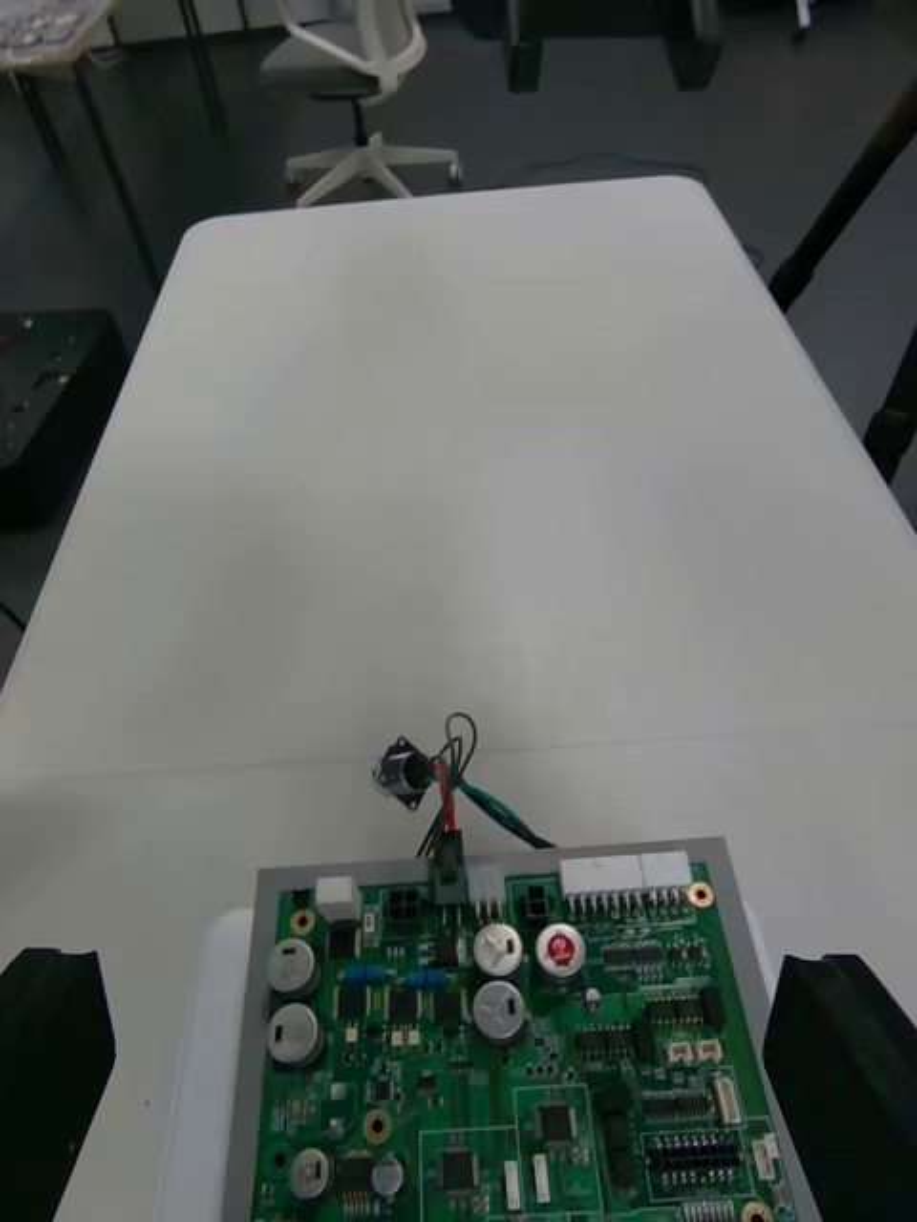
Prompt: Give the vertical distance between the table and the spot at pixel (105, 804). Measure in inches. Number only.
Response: 0.0

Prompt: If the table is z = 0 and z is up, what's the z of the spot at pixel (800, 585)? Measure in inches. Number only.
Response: 0.0

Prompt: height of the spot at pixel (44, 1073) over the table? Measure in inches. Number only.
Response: 14.1

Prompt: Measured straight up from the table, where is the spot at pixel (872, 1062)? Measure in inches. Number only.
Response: 13.9

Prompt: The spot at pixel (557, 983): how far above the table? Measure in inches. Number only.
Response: 6.0

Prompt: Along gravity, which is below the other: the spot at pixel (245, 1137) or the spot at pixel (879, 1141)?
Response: spot at pixel (245, 1137)

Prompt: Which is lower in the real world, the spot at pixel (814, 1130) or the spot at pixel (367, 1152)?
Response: spot at pixel (367, 1152)

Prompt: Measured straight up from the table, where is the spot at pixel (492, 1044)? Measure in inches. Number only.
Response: 5.8

